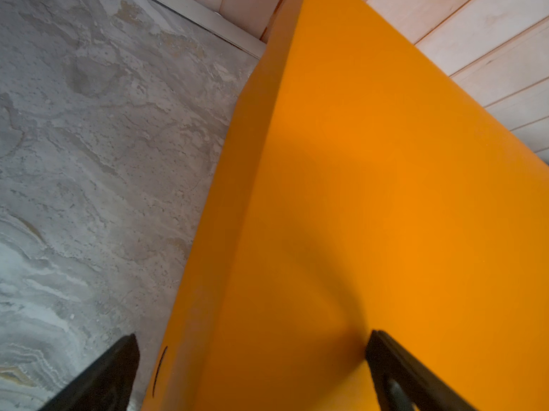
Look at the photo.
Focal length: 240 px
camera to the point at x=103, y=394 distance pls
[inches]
2.7 inches
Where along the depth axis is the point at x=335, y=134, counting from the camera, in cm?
9.8 centimetres
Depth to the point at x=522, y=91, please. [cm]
29.1 centimetres
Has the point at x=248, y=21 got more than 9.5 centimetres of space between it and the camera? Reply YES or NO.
YES
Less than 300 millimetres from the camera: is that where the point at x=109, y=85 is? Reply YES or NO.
YES
